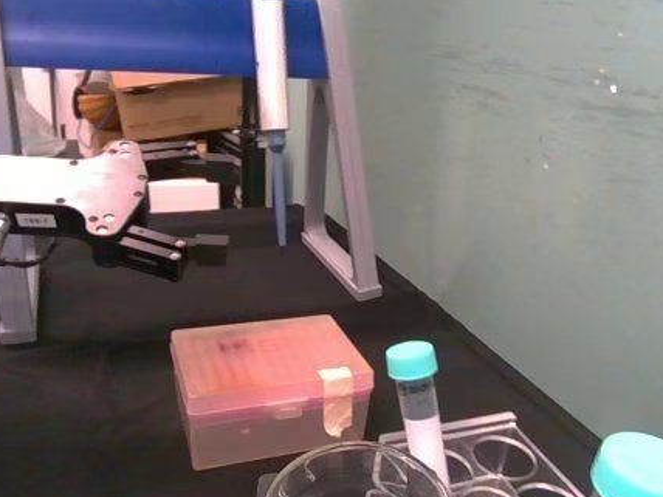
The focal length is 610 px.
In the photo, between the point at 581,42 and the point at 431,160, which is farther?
the point at 431,160

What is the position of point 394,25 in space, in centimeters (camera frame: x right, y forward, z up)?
(11.8, 117.4, 41.9)

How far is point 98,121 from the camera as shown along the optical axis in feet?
7.391

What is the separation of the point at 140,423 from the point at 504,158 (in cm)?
68.9

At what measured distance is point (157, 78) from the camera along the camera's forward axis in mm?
1833

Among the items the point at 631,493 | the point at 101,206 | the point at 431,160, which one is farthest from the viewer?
the point at 431,160

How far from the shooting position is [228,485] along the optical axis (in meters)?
0.353

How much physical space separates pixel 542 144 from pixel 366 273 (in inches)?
15.19

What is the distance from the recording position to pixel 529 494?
31.9 centimetres

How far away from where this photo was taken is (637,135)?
70.1 centimetres

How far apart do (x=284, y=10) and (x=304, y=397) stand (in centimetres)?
33.6

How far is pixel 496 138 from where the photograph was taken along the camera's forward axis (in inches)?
36.62

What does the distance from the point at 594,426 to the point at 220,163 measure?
64.4 cm

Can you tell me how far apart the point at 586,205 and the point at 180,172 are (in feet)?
1.850

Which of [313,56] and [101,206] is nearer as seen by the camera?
[101,206]

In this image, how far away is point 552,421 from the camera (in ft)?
1.435

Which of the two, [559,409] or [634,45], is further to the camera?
[634,45]

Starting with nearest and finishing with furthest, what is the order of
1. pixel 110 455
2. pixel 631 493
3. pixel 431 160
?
pixel 631 493 → pixel 110 455 → pixel 431 160

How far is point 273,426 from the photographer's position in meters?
0.372

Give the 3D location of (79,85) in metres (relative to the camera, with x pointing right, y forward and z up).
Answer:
(-0.924, 2.254, 0.595)

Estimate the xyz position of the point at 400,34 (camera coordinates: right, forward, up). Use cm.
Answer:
(12.7, 115.4, 39.5)

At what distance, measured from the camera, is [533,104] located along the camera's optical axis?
85.1 centimetres

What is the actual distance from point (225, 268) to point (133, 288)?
3.96 inches
